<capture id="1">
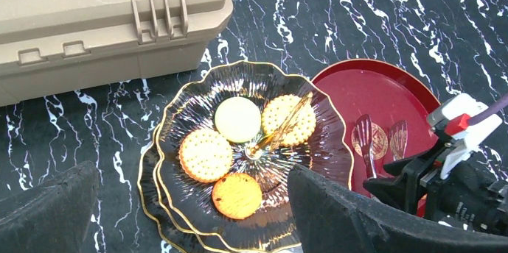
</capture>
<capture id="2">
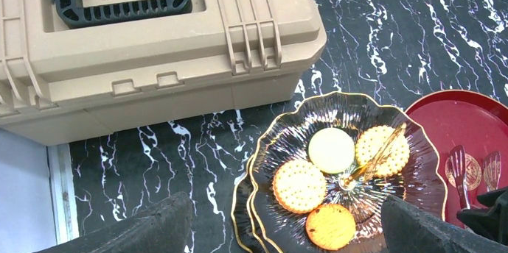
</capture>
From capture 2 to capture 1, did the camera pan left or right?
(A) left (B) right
(B)
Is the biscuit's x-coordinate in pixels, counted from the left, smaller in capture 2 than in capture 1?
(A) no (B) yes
(A)
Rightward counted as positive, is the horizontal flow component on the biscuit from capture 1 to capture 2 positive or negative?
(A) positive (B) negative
(A)
